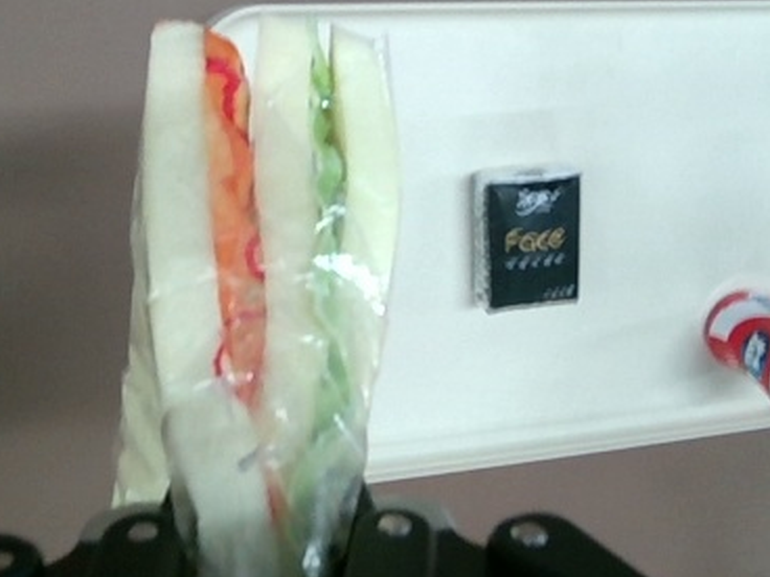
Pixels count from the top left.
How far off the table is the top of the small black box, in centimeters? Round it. 2
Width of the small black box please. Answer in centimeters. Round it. 6
